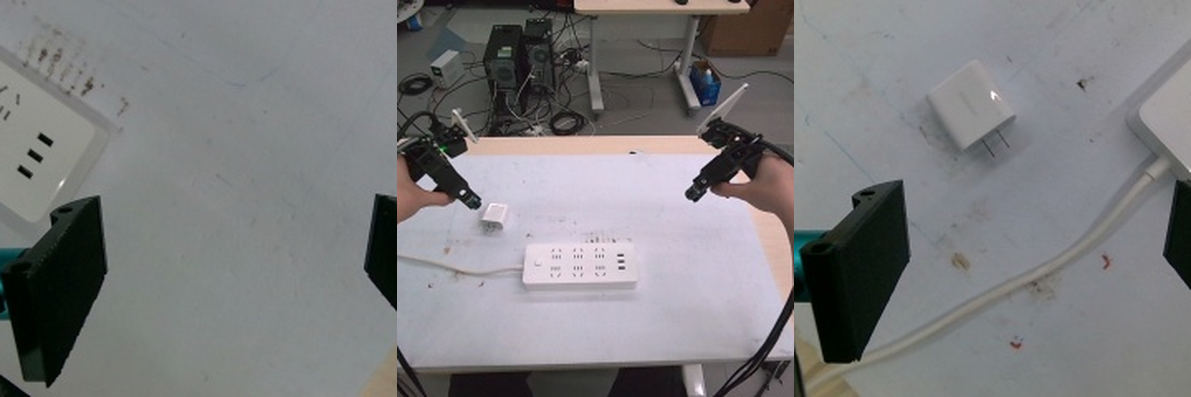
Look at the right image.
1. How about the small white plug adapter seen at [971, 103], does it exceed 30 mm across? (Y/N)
Y
